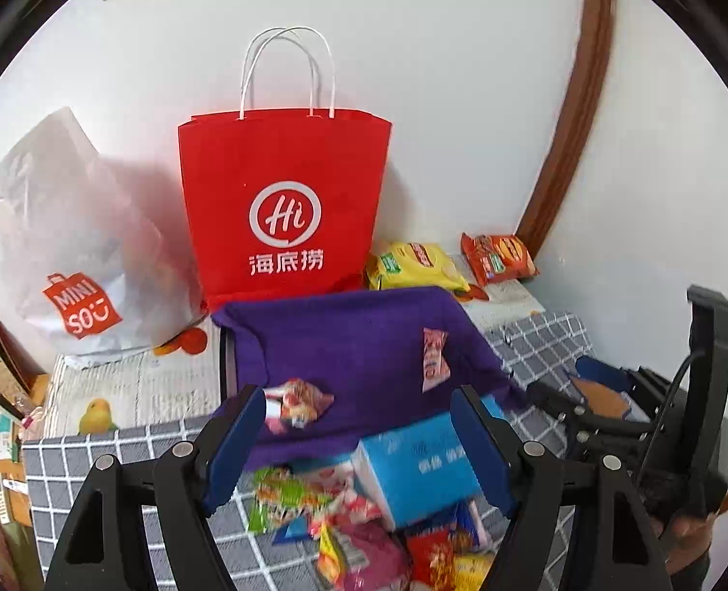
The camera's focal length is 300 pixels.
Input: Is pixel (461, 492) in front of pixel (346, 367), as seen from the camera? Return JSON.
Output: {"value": true}
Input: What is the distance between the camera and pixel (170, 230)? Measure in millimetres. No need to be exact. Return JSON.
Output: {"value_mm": 364}
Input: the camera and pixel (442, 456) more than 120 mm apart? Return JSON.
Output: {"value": true}
